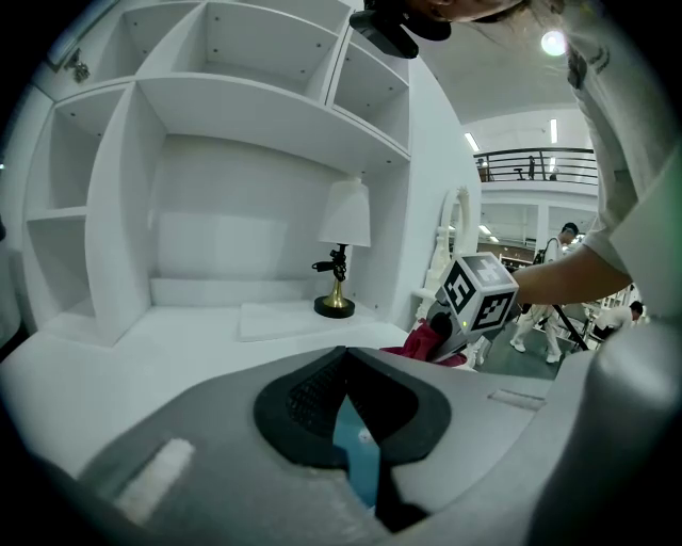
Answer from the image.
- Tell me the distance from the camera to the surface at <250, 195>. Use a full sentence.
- The surface at <250, 195> lies at roughly 43.0 cm from the camera.
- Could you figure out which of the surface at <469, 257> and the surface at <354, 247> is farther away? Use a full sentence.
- In terms of distance to the camera, between the surface at <469, 257> and the surface at <354, 247> the larger belongs to the surface at <354, 247>.
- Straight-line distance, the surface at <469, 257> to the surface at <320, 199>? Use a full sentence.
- distance from the surface at <469, 257> to the surface at <320, 199> is roughly 50.9 cm
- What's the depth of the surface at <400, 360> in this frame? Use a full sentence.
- Along the camera's viewing axis, the surface at <400, 360> is 8.3 cm out.
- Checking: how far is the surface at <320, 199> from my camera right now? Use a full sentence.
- From the lens, the surface at <320, 199> is about 55.1 cm away.
